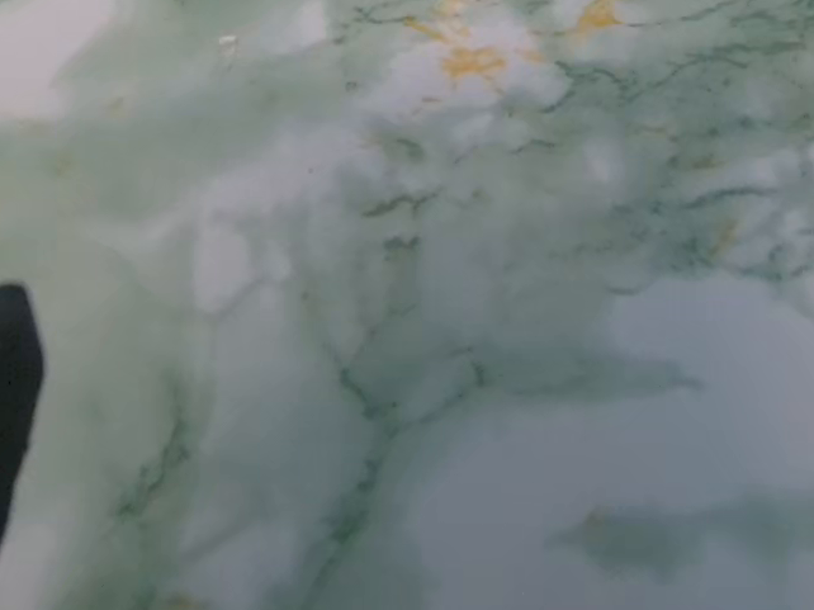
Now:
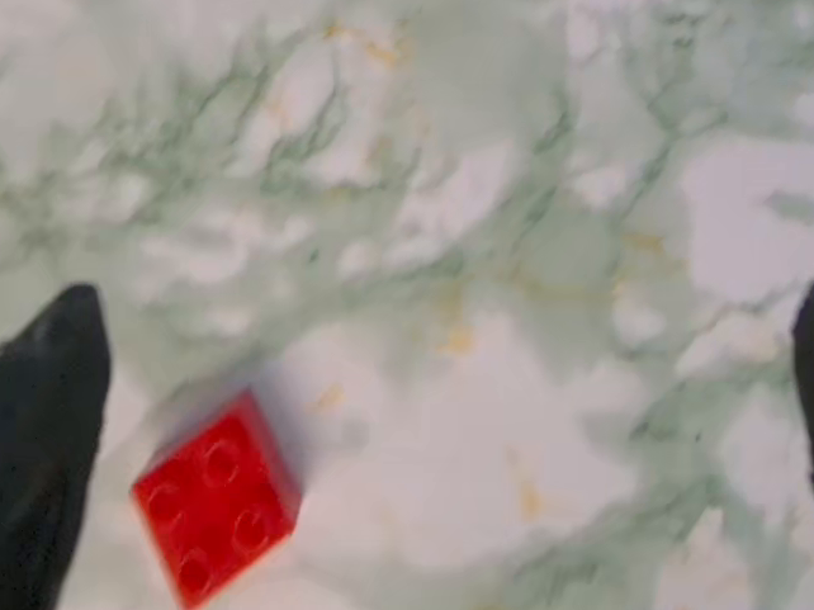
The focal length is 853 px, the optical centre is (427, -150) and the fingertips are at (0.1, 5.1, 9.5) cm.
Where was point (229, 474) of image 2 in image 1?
out of view
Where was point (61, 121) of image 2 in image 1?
out of view
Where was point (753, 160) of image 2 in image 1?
[543, 451]
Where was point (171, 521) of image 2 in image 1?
out of view
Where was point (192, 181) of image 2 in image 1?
out of view
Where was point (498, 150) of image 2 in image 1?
[40, 534]
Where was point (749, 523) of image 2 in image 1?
out of view
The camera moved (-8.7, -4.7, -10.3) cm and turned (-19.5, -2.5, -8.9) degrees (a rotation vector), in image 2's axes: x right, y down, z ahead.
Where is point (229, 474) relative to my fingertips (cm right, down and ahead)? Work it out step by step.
In image 1: out of view, so can't triangulate
Depth by eye ≈ 22.1 cm
Right of the camera ≈ -5.2 cm
Down from the camera ≈ 15.2 cm
Offset = (right, down, depth) - fingertips = (-5.2, 15.2, 22.1) - (0.1, 5.1, 9.5) = (-5.3, 10.1, 12.6) cm
Would the fingertips close on that exact spot? no
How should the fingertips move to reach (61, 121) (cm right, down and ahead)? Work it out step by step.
In image 1: out of view, so can't triangulate
Depth by eye ≈ 25.7 cm
Right of the camera ≈ -11.1 cm
Down from the camera ≈ 7.7 cm
Offset = (right, down, depth) - fingertips = (-11.1, 7.7, 25.7) - (0.1, 5.1, 9.5) = (-11.2, 2.6, 16.2) cm
Would the fingertips close on that exact spot? no
